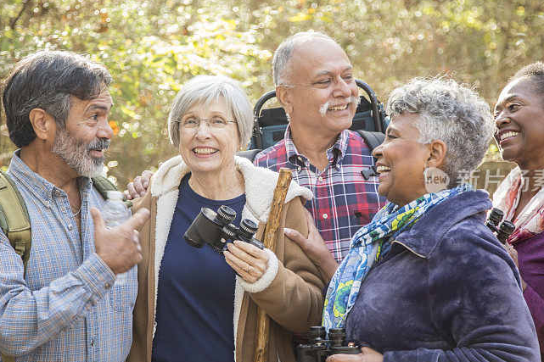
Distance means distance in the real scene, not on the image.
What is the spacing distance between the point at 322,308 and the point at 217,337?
48 cm

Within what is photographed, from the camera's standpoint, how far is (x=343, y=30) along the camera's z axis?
10.8 meters

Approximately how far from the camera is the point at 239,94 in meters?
3.03

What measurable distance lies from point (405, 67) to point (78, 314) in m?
9.64

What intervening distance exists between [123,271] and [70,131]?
2.21 ft

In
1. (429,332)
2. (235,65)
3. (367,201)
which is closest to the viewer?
(429,332)

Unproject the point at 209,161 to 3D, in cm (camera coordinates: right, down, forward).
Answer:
(-29, -9, 291)

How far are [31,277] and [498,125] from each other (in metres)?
2.33

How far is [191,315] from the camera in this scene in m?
2.79

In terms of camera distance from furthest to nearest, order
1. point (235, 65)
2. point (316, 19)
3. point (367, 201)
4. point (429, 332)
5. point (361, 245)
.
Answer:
point (316, 19)
point (235, 65)
point (367, 201)
point (361, 245)
point (429, 332)

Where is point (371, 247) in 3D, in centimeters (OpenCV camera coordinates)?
(39, 26, 251)

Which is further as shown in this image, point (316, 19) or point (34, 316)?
point (316, 19)

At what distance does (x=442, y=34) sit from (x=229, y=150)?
28.2ft

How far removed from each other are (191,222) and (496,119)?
64.8 inches

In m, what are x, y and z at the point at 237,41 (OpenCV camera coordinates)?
(-0.39, -1.57, 7.17)

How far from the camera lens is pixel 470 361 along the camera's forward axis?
6.55 feet

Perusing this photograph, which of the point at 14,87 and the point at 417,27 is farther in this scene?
the point at 417,27

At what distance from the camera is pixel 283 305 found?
264cm

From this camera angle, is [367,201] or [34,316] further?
[367,201]

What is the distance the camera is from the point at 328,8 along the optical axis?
33.5 feet

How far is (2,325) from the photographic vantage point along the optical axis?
7.31ft

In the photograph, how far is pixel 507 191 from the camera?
336cm

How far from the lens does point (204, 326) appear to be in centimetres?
278
